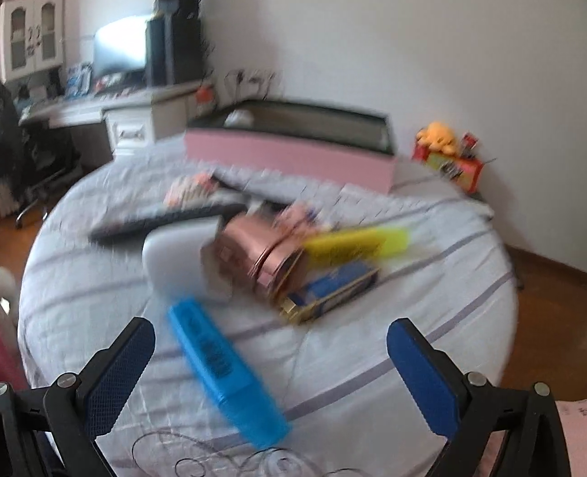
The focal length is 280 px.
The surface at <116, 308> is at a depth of 0.159 m.
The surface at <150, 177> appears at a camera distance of 0.321 m.
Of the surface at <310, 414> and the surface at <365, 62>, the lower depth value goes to the surface at <310, 414>.
